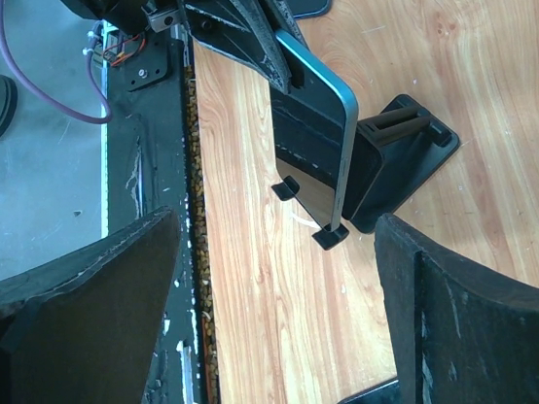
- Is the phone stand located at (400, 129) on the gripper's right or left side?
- right
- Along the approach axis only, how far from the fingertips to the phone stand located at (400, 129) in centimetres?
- 14.0 centimetres
